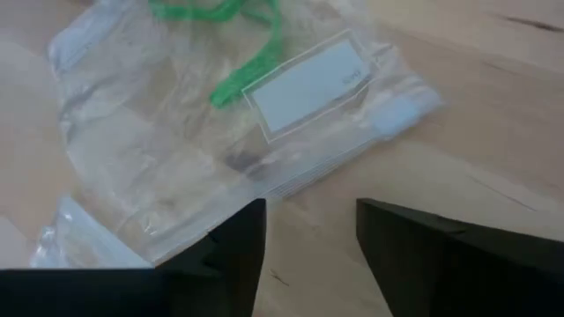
jaw tip to the bag @ (226, 100) distance (inches): 2.5
